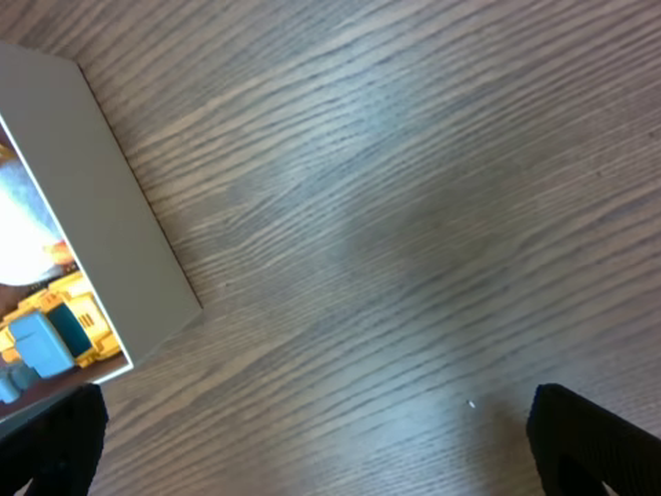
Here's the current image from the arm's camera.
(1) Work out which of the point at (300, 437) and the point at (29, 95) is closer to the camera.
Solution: point at (29, 95)
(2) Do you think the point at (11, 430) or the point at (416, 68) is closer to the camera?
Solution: point at (11, 430)
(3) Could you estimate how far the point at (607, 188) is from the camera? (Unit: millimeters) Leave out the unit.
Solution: 267
